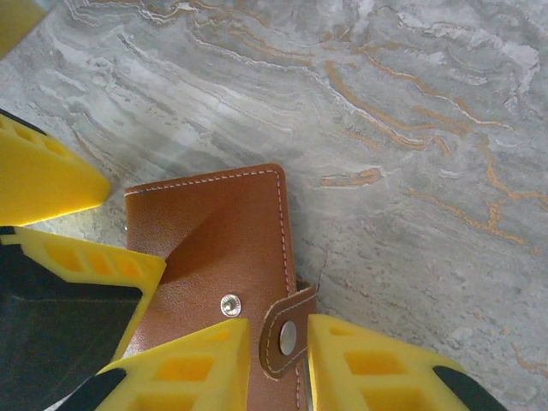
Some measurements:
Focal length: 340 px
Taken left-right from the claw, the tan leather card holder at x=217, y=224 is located 2.3 centimetres to the left.
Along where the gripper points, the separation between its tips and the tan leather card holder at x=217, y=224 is 4.5 centimetres.
